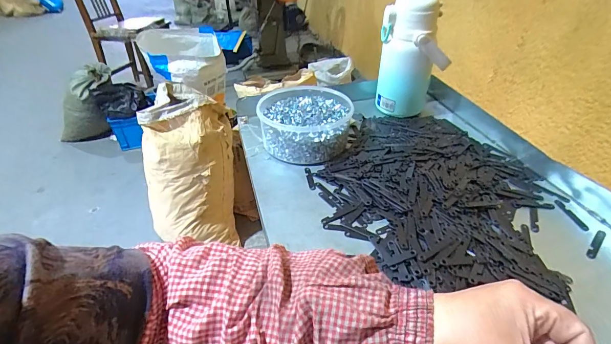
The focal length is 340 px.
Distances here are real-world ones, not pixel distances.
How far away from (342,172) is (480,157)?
0.215 meters

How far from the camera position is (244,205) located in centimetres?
154.3

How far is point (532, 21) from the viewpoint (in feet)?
4.179

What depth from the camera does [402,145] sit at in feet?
1.774

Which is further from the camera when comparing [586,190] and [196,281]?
[586,190]

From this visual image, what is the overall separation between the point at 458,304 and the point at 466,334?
21 mm

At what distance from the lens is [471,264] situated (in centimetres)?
35.4

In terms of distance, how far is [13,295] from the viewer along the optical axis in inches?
7.70

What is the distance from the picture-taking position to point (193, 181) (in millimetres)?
1206

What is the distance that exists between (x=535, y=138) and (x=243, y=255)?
4.805ft

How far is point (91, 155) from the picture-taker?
6.951 ft

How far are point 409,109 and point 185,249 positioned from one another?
1.629 ft

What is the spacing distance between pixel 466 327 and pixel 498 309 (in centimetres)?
2.4

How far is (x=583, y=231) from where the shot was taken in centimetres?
40.8

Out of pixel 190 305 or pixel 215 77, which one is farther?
pixel 215 77

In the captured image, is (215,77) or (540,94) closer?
(540,94)

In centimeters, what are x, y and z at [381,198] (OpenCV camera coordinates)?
(9.9, 3.5, 44.1)

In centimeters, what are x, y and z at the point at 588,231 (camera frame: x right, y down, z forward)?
(33.7, 7.0, 40.5)

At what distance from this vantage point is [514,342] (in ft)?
0.708

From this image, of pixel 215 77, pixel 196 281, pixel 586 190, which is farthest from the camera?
pixel 215 77

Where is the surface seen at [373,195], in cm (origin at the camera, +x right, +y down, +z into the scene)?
(8.9, 3.1, 44.8)

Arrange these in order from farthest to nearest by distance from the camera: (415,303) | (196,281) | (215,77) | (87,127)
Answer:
(87,127) → (215,77) → (196,281) → (415,303)

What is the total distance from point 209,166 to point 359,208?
0.875 meters
